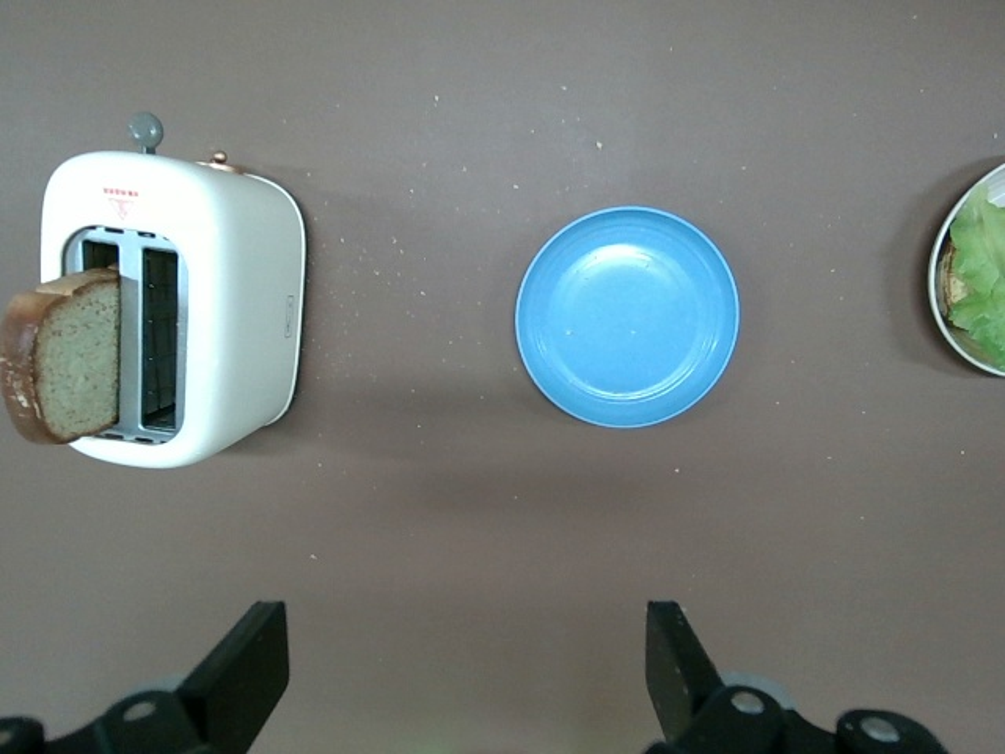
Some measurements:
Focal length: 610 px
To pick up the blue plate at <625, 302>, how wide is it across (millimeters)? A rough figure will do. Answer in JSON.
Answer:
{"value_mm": 199}
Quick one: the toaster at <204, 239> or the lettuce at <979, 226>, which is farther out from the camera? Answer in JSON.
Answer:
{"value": "lettuce"}
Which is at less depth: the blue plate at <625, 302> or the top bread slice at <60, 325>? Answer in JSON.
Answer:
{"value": "top bread slice"}
